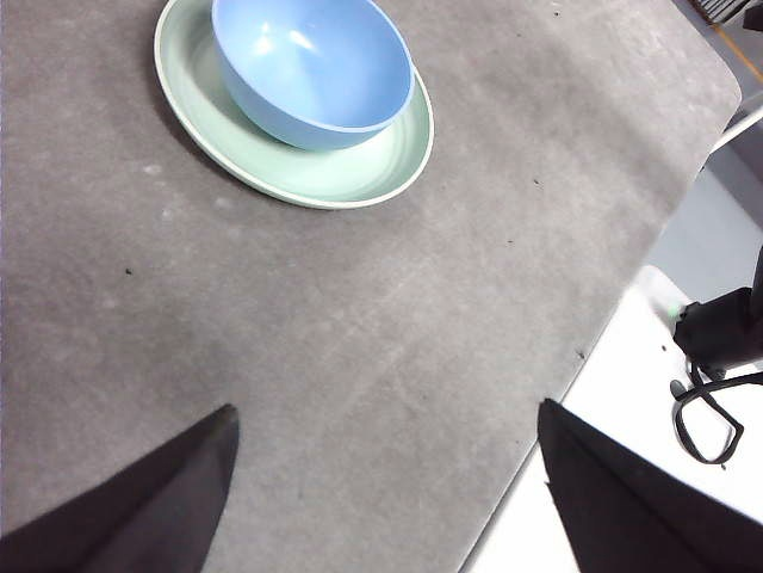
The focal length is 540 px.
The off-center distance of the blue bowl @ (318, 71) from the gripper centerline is 5.6 centimeters to the left.
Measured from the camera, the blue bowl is 41.7 centimeters away.
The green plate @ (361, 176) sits 29.9 centimeters from the gripper's fingertips.
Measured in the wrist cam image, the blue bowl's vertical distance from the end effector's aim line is 8.0 centimeters up.
